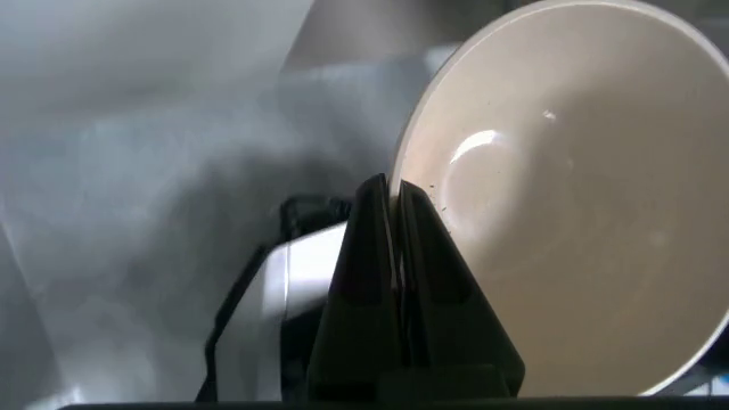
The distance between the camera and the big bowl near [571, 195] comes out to 17.6 cm.
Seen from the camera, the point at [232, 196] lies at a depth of 66.9 cm.
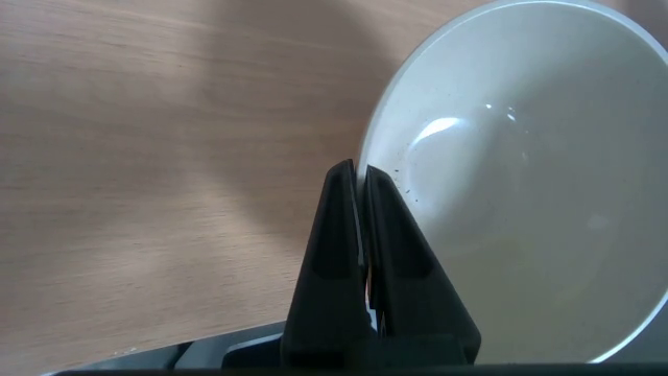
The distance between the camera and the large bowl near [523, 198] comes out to 18.2 cm.
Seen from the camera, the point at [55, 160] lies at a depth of 13.1 cm.
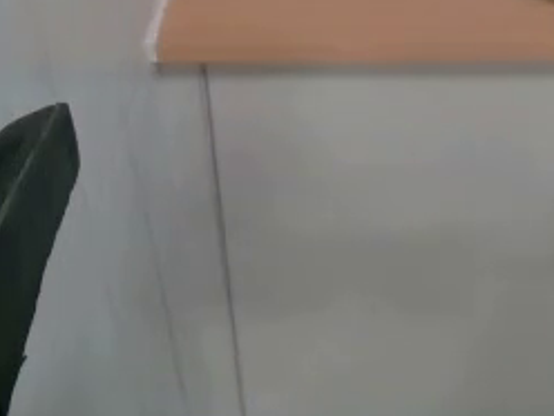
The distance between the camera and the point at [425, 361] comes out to 81.4 cm.
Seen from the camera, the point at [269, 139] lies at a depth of 56.9 cm.
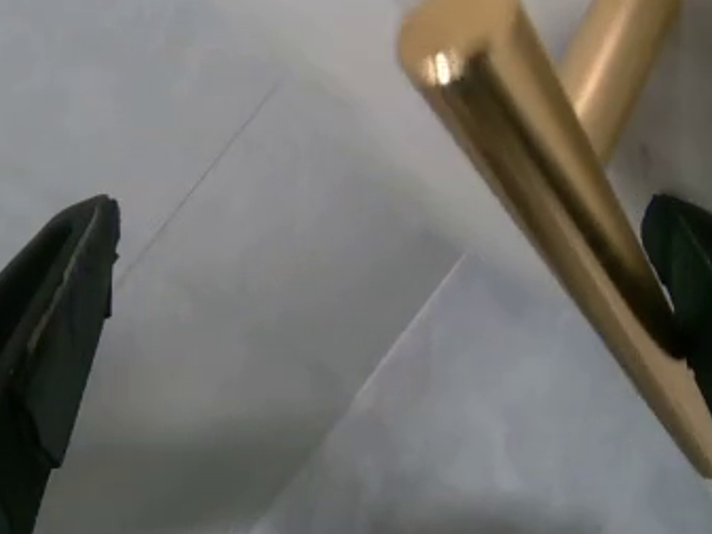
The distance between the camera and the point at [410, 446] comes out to 87.4 cm.
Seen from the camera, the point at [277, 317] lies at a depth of 73.7 cm.
